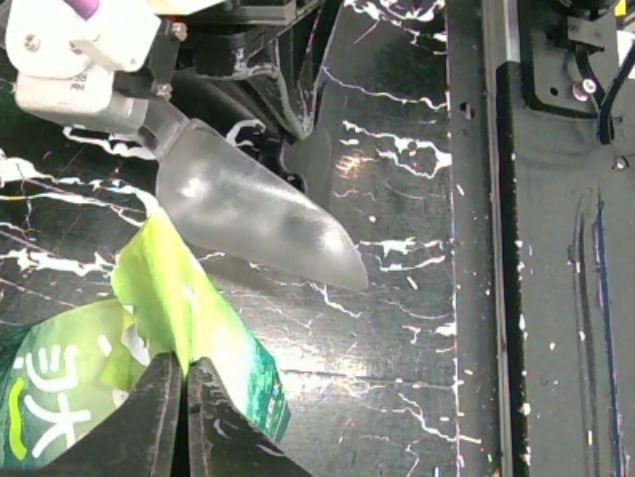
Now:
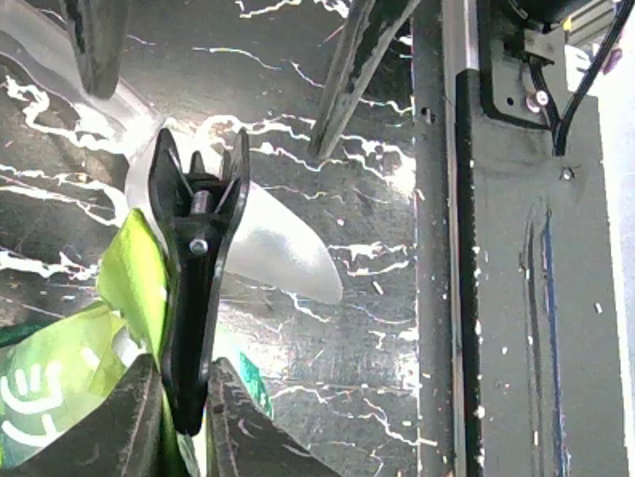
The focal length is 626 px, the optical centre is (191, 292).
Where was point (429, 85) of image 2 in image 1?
[468, 80]
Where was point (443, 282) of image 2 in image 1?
[486, 278]
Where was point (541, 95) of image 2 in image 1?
[588, 83]
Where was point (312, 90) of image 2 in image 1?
[342, 91]
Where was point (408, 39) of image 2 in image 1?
[443, 35]
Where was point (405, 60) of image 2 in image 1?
[440, 56]
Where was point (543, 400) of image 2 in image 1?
[597, 398]
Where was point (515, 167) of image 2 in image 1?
[562, 158]
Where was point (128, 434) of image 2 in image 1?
on the gripper
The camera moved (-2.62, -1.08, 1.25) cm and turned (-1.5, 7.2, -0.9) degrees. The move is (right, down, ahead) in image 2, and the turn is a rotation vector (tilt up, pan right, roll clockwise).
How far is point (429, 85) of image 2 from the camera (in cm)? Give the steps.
Same point in image 1: (468, 80)
Lens distortion: small
Without the rotation = (468, 80) rotated by (1.5, -7.2, 0.9) degrees = (384, 75)
Shift in x = 384 - 429 = -45 px
Pixels from centre = 384 - 191 = 193 px
Depth = (focal length × move right - pixels from centre × move ahead) / shift = (626 × (-2.62) - 193 × 1.25) / (-45) = (-1640.12 - 241.25) / (-45) = -1881.37 / (-45) = 41.8 cm
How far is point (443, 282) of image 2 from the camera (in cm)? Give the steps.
Same point in image 1: (486, 278)
Lens distortion: small
Without the rotation = (486, 278) rotated by (1.5, -7.2, 0.9) degrees = (395, 266)
Shift in x = 395 - 443 = -48 px
Pixels from centre = 395 - 191 = 204 px
Depth = (focal length × move right - pixels from centre × move ahead) / shift = (626 × (-2.62) - 204 × 1.25) / (-48) = (-1640.12 - 255) / (-48) = -1895.12 / (-48) = 39.5 cm
